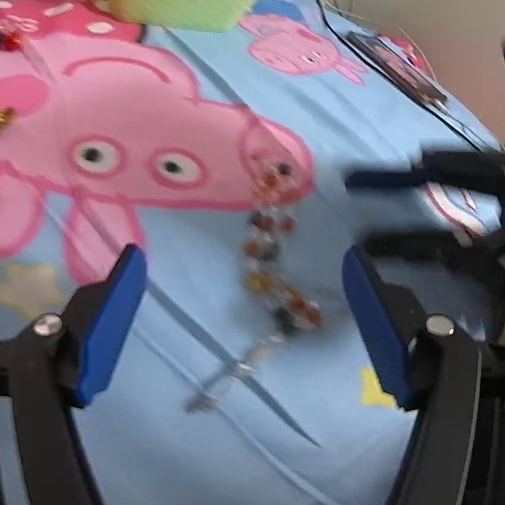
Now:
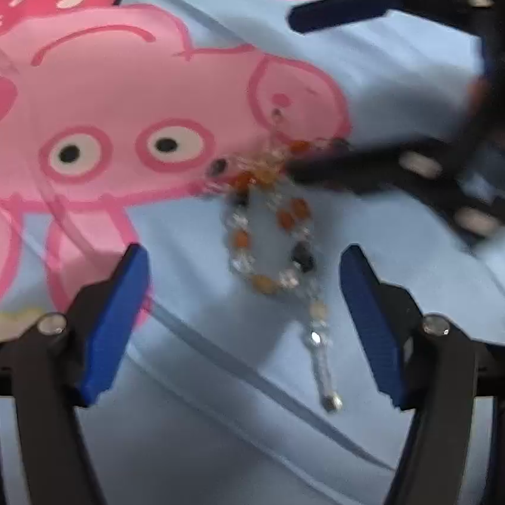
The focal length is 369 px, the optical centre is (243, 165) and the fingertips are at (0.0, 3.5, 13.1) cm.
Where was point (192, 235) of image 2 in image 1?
[187, 243]
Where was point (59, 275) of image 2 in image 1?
[76, 245]
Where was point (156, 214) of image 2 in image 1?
[160, 218]
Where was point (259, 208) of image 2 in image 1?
[242, 231]
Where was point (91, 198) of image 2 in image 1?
[108, 193]
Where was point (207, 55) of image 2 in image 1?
[210, 105]
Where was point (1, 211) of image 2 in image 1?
[27, 184]
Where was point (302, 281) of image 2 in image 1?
[273, 296]
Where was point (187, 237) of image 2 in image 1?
[183, 243]
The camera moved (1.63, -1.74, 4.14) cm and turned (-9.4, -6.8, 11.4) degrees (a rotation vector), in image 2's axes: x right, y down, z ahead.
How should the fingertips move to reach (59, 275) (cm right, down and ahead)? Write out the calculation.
In image 1: (76, 245)
Lens distortion: too large to triangulate
Depth by eye ≈ 11.5 cm
Right of the camera ≈ -6.5 cm
Down from the camera ≈ 3.9 cm
Offset = (right, down, depth) − fingertips = (-6.5, 3.9, 11.5) − (0.0, 3.5, 13.1) = (-6.5, 0.4, -1.6) cm
Between the fingers? no
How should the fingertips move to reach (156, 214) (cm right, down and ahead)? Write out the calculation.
In image 1: (160, 218)
Lens distortion: small
Corrected for the turn = (160, 218) rotated by (9.4, 6.8, -11.4) degrees = (211, 168)
Shift in x = 211 − 156 = 55 px
Pixels from centre = 211 − 243 = -32 px
Depth = (focal length × move right − pixels from centre × move ahead) / shift = (369 × 1.63 − (-32) × 4.14) / 55 = (601.47 − (-132.48)) / 55 = 733.95 / 55 = 13.3 cm
Right of the camera = (x − centre x) × depth / focal length = (156 − 243) × 13.3 / 369 = -3.1 cm
Down from the camera = (y − centre y) × depth / focal length = (214 − 165) × 13.3 / 369 = 1.8 cm
Offset = (right, down, depth) − fingertips = (-3.1, 1.8, 13.3) − (0.0, 3.5, 13.1) = (-3.1, -1.7, 0.2) cm
Between the fingers? maybe
